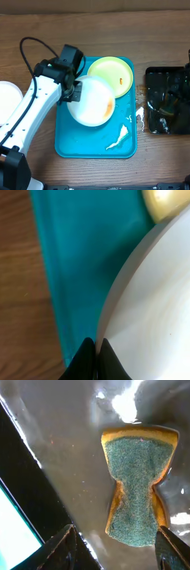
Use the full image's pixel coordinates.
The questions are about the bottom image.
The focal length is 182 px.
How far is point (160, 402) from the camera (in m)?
0.132
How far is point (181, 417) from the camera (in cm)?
13.3
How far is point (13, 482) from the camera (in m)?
0.150
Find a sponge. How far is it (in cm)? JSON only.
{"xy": [140, 483], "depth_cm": 12.8}
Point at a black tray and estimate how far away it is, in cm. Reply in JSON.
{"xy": [49, 485], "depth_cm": 17.8}
